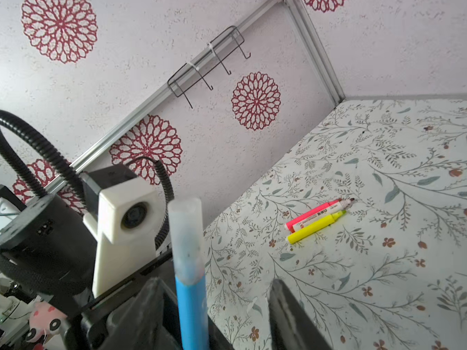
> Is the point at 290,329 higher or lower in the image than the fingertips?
The point at 290,329 is lower in the image.
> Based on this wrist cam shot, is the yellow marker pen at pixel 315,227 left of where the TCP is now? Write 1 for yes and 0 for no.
0
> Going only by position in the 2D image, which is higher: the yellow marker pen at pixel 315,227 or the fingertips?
The yellow marker pen at pixel 315,227 is higher in the 2D image.
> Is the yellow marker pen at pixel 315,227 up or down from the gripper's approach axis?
The gripper should go down.
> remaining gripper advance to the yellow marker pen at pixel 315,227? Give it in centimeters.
Roughly 27.6 centimeters ahead of the tips.
